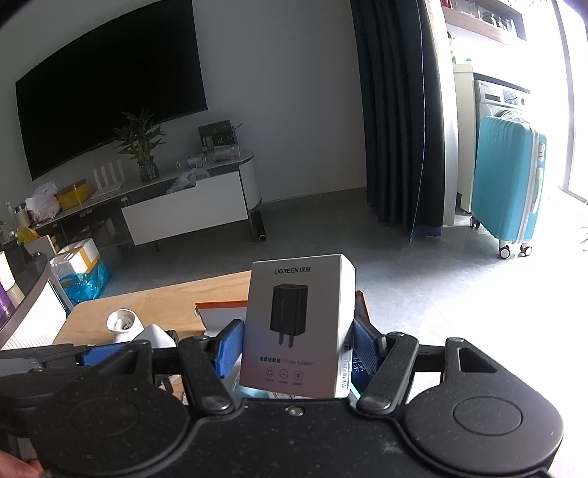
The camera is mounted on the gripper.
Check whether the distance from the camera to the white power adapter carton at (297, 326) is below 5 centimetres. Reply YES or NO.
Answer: NO
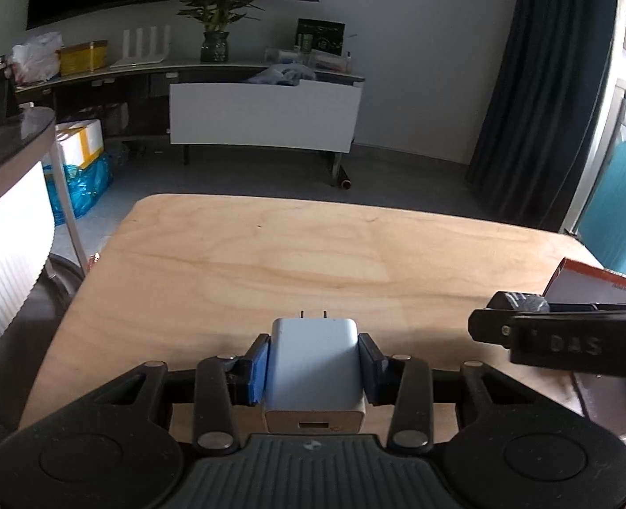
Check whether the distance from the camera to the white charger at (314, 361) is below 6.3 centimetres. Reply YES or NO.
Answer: NO
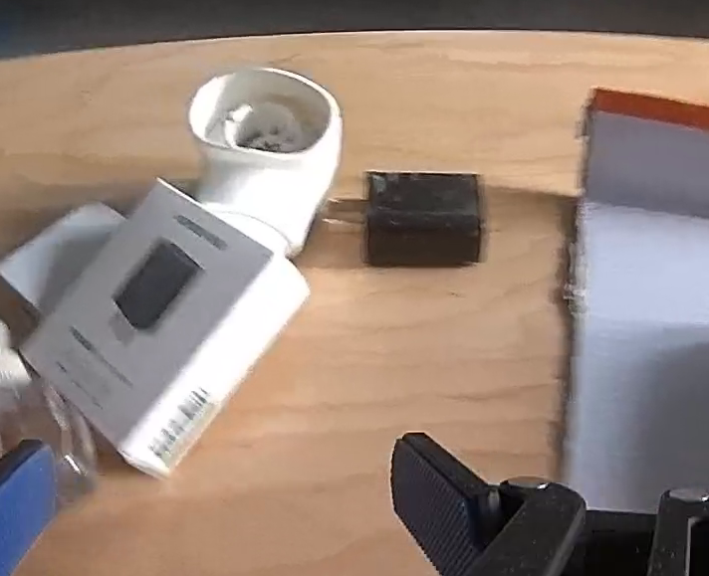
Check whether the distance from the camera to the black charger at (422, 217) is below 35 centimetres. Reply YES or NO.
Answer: YES
